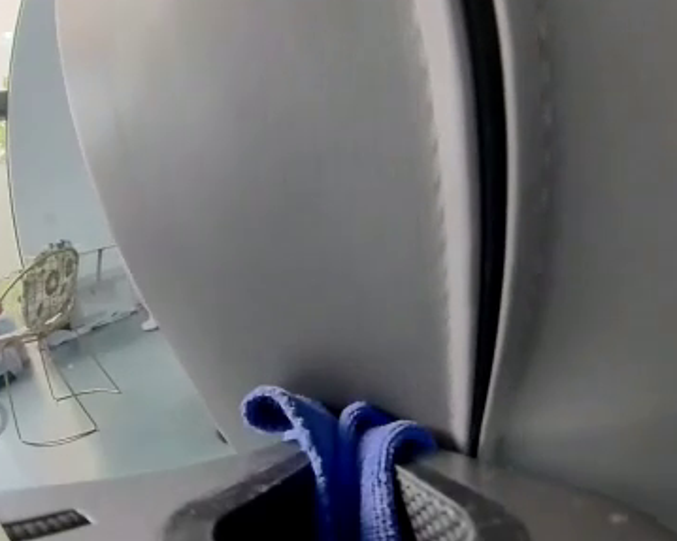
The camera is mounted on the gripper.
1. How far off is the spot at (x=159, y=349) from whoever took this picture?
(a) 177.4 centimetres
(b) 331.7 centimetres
a
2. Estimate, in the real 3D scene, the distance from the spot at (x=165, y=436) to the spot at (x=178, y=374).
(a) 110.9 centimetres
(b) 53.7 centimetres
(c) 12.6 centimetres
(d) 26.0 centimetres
b
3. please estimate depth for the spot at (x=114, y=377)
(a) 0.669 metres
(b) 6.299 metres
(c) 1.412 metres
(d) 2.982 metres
c
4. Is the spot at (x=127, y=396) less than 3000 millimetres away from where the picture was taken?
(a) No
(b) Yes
b
